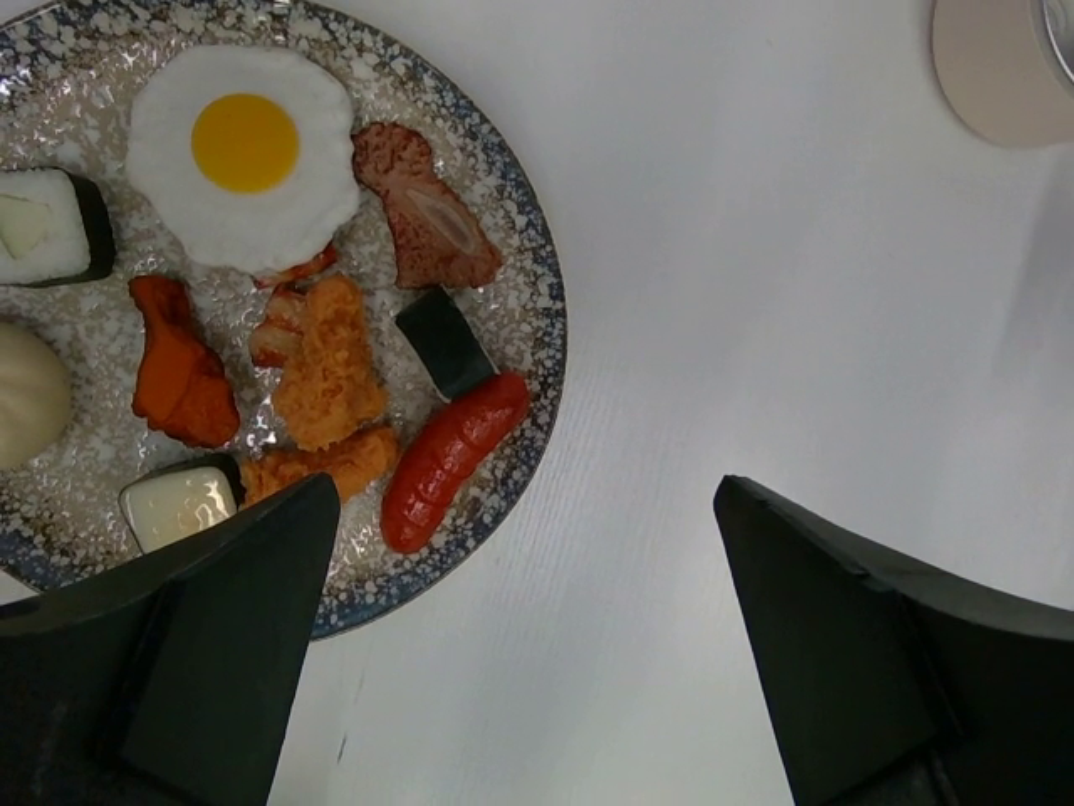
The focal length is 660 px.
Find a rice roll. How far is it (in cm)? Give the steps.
Pixel: (57, 242)
Edge pixels: (57, 168), (57, 284)
Span in the image = 284 - 168 = 116 px
Real span ~ 4.2 cm
Depth = focal length * real span / span in the image = 660 * 4.2 / 116 = 23.9 cm
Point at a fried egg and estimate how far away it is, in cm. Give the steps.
Pixel: (240, 146)
Edge pixels: (126, 160), (351, 160)
Span in the image = 351 - 126 = 225 px
Real span ~ 8.4 cm
Depth = focal length * real span / span in the image = 660 * 8.4 / 225 = 24.6 cm
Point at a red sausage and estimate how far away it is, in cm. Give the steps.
Pixel: (464, 432)
Edge pixels: (384, 538), (511, 373)
Span in the image = sqrt((511 - 384)**2 + (538 - 373)**2) = 208 px
Real span ~ 9.0 cm
Depth = focal length * real span / span in the image = 660 * 9.0 / 208 = 28.6 cm
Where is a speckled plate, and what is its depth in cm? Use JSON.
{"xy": [76, 59], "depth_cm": 25.0}
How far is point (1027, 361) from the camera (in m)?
0.358
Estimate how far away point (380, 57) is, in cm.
26.3
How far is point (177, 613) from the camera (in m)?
0.083
